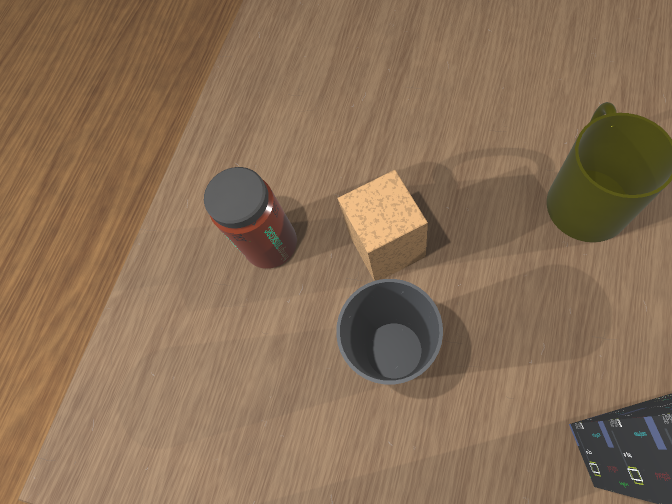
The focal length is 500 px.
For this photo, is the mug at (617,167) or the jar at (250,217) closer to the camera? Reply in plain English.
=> Closer: the jar
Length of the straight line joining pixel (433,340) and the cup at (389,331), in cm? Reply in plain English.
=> Somewhere around 9.0 cm.
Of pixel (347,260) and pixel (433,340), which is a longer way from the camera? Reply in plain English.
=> Probably pixel (347,260).
